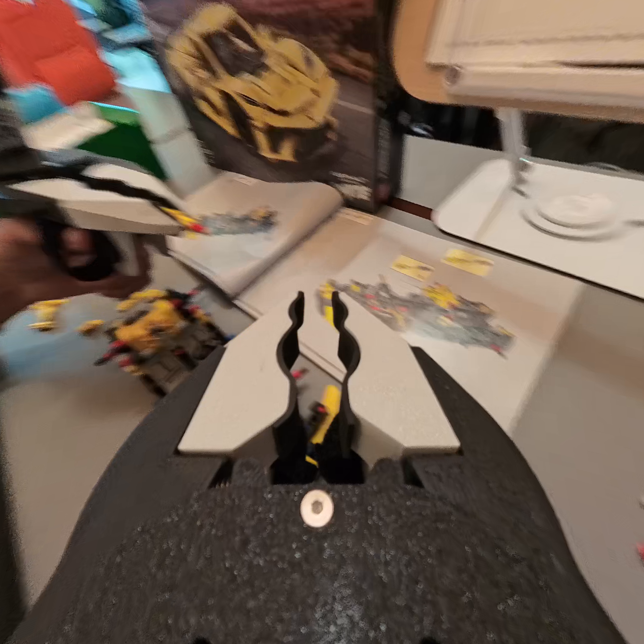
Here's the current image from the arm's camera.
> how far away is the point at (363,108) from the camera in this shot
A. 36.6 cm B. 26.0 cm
B.
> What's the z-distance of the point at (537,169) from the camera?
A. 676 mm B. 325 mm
B.
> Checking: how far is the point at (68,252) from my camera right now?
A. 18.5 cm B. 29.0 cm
A.
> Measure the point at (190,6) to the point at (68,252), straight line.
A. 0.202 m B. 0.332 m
B.
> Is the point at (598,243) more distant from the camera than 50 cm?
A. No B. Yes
A.
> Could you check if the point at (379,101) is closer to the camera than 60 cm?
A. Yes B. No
A.
